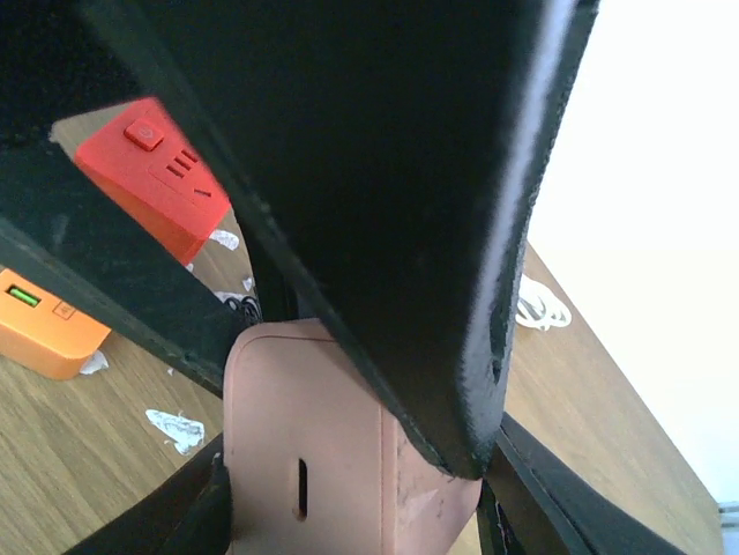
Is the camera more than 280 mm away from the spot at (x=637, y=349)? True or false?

true

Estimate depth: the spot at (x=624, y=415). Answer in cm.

59.9 cm

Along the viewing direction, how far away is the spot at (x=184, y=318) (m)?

0.064 m

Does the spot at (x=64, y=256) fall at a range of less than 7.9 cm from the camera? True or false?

true

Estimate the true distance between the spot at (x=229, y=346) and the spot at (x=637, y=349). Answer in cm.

72.4 cm

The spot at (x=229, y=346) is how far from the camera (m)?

0.071 m

